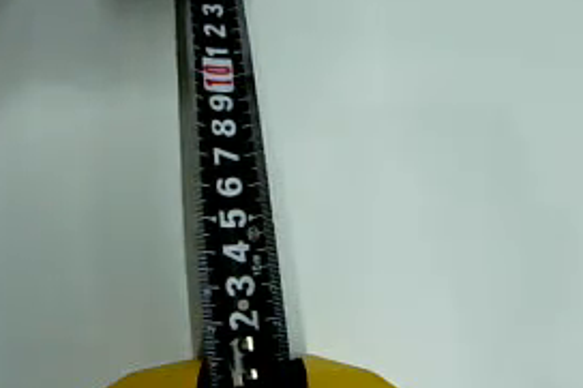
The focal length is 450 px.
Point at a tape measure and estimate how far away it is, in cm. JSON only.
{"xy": [243, 337], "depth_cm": 10.8}
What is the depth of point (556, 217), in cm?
13.4
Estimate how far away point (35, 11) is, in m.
0.170
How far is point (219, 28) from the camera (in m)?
0.158
